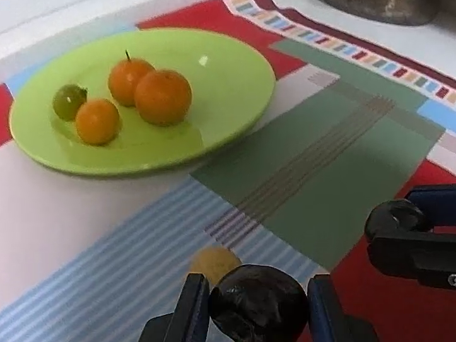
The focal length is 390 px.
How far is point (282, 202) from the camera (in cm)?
23.0
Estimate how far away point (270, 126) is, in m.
0.283
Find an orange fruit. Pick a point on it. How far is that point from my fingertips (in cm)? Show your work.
Where the fingertips would meet: pixel (258, 287), depth: about 13.1 cm
Orange fruit: pixel (162, 93), depth: about 25.3 cm
Forward = object depth - fingertip depth = 25.3 - 13.1 = 12.2 cm
Right of the fingertips: about -6.5 cm
Down from the fingertips: about -9.8 cm
Distance = sqrt(forward^2 + right^2 + down^2) = sqrt(12.2^2 + (-6.5)^2 + (-9.8)^2) = 16.9 cm
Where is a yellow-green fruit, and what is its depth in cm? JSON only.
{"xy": [215, 260], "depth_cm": 17.1}
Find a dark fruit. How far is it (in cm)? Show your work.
Pixel: (260, 306)
Edges: (232, 339), (289, 275)
Apparent size = sqrt((289 - 232)^2 + (339 - 275)^2) = 86 px
True size: about 2.6 cm
Depth = focal length * true size / apparent size = 390 * 2.6 / 86 = 11.8 cm
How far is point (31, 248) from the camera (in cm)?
19.4
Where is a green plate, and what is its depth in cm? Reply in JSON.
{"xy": [232, 81], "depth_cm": 30.8}
